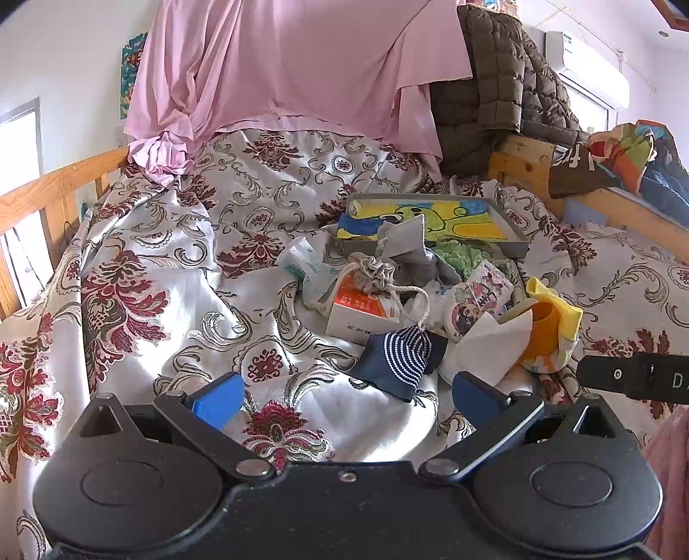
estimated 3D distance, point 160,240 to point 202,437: 44 centimeters
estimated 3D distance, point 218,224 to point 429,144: 68 centimeters
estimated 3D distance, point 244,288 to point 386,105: 99 centimeters
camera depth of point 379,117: 108 centimeters
